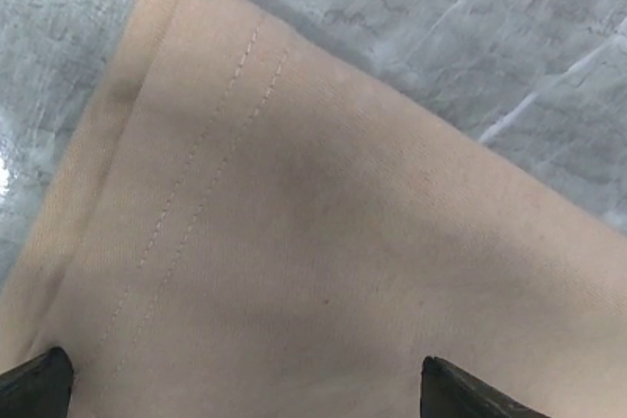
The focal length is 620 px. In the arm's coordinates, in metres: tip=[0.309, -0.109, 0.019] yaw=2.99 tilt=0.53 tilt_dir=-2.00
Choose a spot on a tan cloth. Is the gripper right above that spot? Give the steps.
Tan cloth: pixel (262, 235)
Spot straight below the gripper: (237, 353)
Gap right in the picture ≈ 0.006 m
Gap up in the picture ≈ 0.031 m
Picture right, in the arm's axes = (cos(yaw), sin(yaw)) = (cos(2.99), sin(2.99)) = (-0.989, 0.151)
Picture up, in the arm's axes = (-sin(yaw), cos(yaw)) = (-0.151, -0.989)
Move = gap right × picture right + gap up × picture up = 0.006 × (-0.989, 0.151) + 0.031 × (-0.151, -0.989) = (-0.011, -0.030) m
Target = tip + move = (0.309, -0.109) + (-0.011, -0.030) = (0.298, -0.139) m
Length of the move = √((-0.011)² + (-0.030)²) = 0.032 m
Lined up (within 0.02 m)? 0.032 ≥ 0.02, so no
